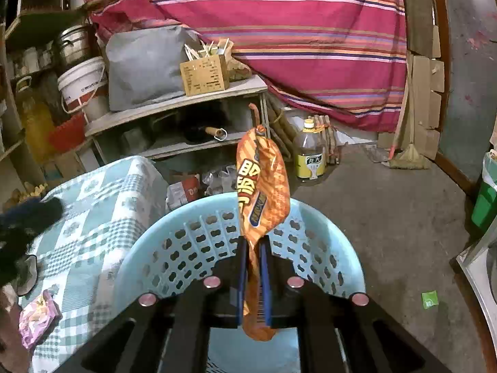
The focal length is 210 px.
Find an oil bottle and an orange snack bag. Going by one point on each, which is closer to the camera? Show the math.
Oil bottle: at (309, 147), depth: about 99.0 cm
Orange snack bag: at (261, 181), depth: about 13.5 cm
Depths: 13.5 < 99.0
Closer: orange snack bag
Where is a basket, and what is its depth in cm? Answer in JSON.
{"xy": [180, 249], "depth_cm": 26.6}
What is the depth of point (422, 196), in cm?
86.6
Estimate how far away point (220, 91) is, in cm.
67.4
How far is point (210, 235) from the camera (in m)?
0.290
